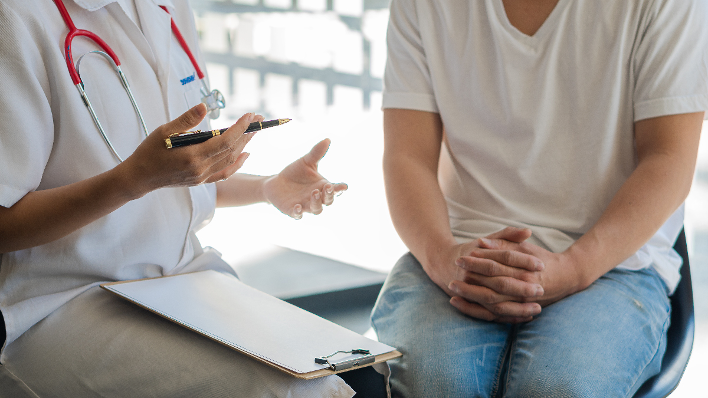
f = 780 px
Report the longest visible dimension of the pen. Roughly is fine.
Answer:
At full length, the pen measures close to 14 centimetres.
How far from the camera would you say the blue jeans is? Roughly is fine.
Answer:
The camera is separated from the blue jeans by 93 centimetres.
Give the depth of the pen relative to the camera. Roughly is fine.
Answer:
By my estimate, the pen is 84 centimetres from the camera.
